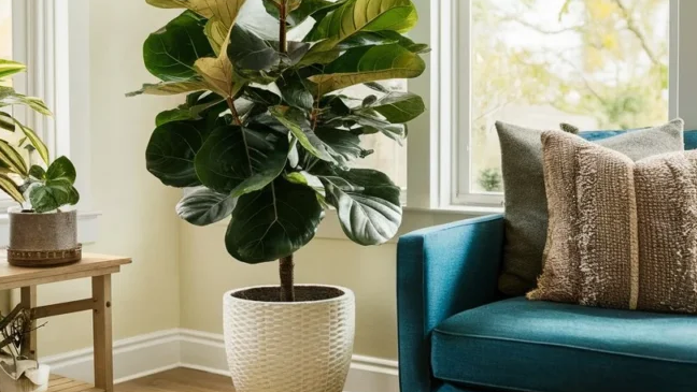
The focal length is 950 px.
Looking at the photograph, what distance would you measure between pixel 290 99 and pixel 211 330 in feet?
4.52

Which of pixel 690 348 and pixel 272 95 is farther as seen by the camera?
pixel 272 95

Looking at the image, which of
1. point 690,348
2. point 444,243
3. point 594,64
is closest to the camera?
point 690,348

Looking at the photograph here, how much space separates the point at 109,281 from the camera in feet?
9.72

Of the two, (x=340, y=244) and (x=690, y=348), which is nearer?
(x=690, y=348)

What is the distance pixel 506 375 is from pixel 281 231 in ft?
2.57

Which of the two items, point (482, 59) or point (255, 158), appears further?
point (482, 59)

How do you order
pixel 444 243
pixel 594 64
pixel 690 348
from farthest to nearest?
1. pixel 594 64
2. pixel 444 243
3. pixel 690 348

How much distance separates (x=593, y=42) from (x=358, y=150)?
34.9 inches

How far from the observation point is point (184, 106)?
305 cm

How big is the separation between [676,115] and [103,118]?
2.01 m

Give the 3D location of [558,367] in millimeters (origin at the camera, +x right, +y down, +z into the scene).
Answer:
(482, 395, 2249)

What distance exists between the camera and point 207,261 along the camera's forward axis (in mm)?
3823

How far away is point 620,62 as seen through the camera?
3.13m

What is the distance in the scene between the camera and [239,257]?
2.71 m

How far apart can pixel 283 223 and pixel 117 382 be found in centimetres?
124

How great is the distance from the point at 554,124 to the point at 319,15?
87 cm

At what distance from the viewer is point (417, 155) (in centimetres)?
334

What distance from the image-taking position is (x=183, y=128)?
9.62 ft

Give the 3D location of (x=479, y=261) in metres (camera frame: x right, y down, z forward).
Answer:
(0.37, 0.18, 2.72)

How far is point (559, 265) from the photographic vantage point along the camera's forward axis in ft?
8.53

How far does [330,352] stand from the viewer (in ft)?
9.84

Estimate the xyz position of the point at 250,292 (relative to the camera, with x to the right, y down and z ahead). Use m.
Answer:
(-0.34, 0.33, 3.24)
